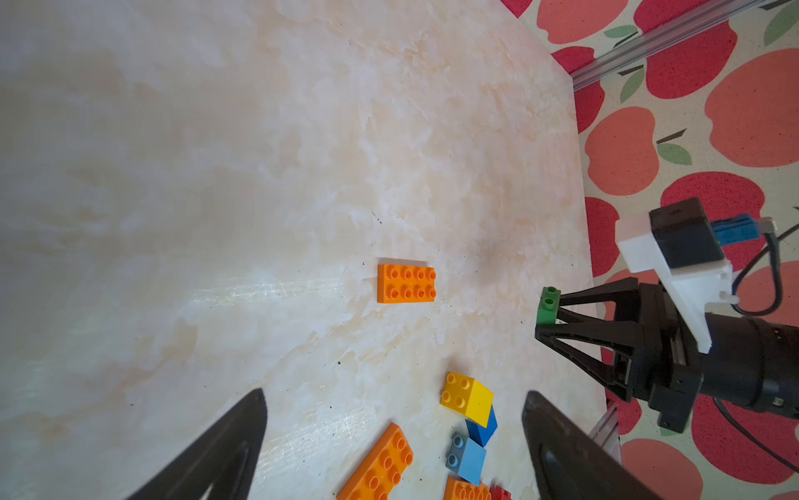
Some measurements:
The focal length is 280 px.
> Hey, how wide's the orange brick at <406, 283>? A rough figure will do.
~3 cm
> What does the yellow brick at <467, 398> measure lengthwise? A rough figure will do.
~5 cm
